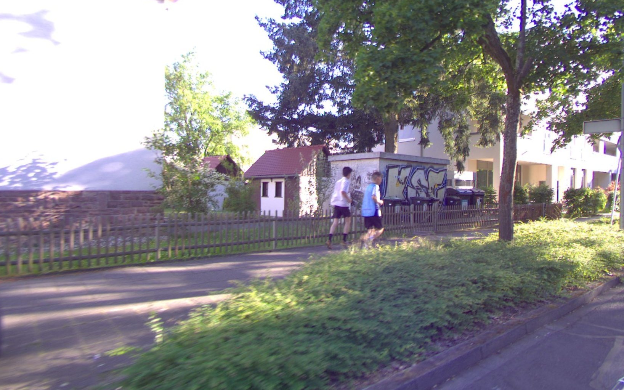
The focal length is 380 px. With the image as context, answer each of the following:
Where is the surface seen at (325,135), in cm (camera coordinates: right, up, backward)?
(91, 381, -2507)

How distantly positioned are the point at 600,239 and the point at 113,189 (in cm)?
1163

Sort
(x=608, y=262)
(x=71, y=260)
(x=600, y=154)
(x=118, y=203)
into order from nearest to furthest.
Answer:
1. (x=71, y=260)
2. (x=608, y=262)
3. (x=118, y=203)
4. (x=600, y=154)

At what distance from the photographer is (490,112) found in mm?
19529

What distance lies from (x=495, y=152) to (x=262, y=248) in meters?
20.7

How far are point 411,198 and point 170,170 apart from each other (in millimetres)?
9991

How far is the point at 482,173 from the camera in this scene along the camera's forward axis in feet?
87.9

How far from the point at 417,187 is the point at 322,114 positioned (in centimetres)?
830

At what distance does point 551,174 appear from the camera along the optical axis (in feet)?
97.2

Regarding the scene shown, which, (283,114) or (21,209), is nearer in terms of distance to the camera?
(21,209)

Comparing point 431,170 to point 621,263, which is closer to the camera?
point 621,263

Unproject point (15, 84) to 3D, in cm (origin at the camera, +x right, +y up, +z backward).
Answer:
(-657, 235, -865)

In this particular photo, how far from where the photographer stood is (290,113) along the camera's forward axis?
19.8m

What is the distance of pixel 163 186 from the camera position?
401 inches

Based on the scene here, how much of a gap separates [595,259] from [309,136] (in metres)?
20.4

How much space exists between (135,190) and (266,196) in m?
9.62

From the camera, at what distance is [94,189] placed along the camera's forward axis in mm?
9790

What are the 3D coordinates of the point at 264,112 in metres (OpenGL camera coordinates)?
(-2.45, 4.16, -19.86)

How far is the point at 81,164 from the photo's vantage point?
31.4 ft

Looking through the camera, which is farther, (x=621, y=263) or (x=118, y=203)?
(x=118, y=203)

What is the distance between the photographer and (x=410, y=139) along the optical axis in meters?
29.8

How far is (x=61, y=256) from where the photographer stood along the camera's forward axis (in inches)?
284

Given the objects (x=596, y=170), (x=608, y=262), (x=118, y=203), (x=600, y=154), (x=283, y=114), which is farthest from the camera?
(x=596, y=170)
